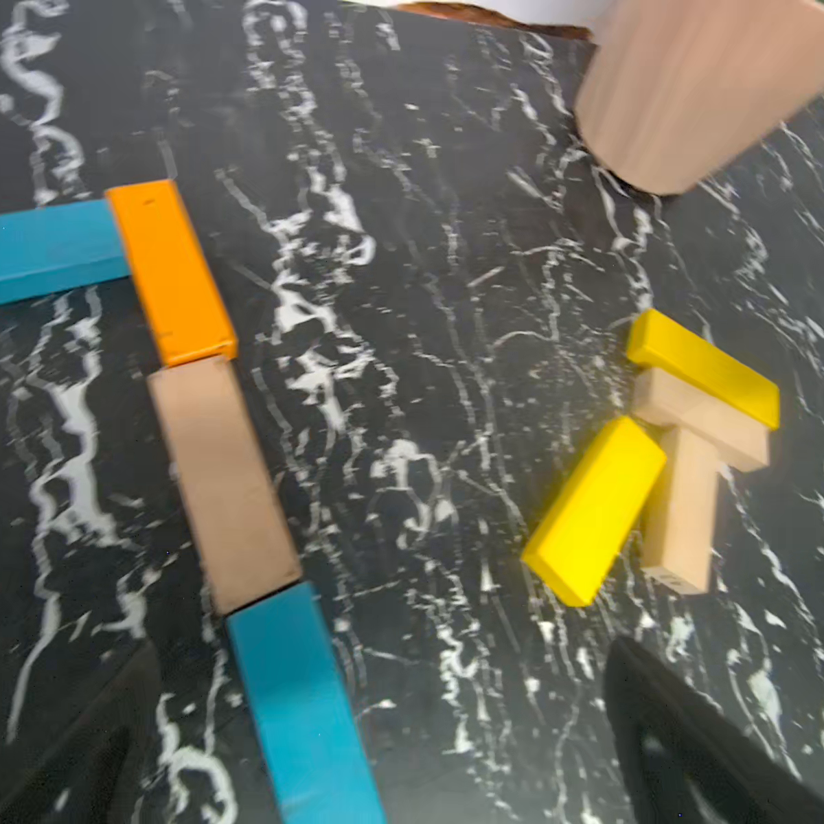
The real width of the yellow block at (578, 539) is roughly 3.5 centimetres.
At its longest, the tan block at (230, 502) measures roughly 8.9 centimetres.
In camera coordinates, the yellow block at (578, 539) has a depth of 20.3 centimetres.
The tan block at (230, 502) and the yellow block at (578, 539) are 14.7 centimetres apart.
